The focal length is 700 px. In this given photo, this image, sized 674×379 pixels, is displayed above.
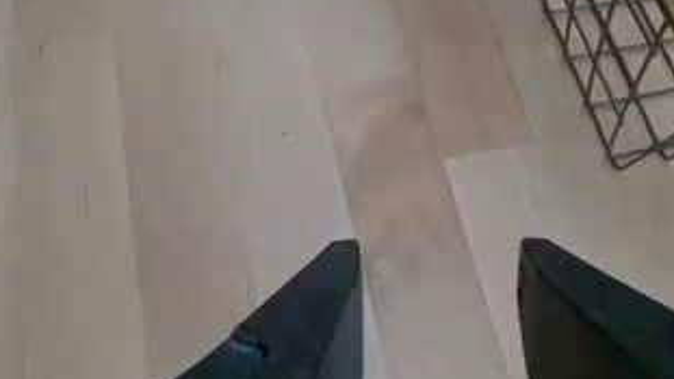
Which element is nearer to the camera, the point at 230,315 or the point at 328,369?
the point at 328,369

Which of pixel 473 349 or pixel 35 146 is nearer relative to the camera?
pixel 473 349

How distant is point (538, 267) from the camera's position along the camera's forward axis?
0.09 metres

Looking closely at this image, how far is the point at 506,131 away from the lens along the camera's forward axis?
1.085ft

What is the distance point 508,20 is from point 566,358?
0.30 metres

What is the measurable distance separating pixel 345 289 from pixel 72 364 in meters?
0.23

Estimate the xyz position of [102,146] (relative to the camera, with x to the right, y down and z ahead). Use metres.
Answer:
(-0.106, -0.020, 0.324)

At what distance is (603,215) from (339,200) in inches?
4.70

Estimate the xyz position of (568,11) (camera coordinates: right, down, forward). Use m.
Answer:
(0.118, -0.090, 0.349)

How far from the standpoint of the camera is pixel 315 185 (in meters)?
0.32

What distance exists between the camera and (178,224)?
0.31 metres

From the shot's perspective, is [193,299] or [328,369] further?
[193,299]

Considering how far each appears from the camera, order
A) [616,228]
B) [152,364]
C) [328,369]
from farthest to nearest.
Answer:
[616,228]
[152,364]
[328,369]

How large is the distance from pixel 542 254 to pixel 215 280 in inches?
8.61

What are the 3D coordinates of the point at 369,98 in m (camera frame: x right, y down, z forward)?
(0.016, -0.044, 0.336)

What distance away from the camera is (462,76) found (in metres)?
0.34

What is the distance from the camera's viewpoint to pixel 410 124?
1.085ft

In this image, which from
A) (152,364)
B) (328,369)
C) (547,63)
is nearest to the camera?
(328,369)

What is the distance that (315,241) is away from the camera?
1.007 ft

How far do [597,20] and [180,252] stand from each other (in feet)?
0.77

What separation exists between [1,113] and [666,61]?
0.32 metres

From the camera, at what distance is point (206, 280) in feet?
0.98

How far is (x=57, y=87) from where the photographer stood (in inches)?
13.20
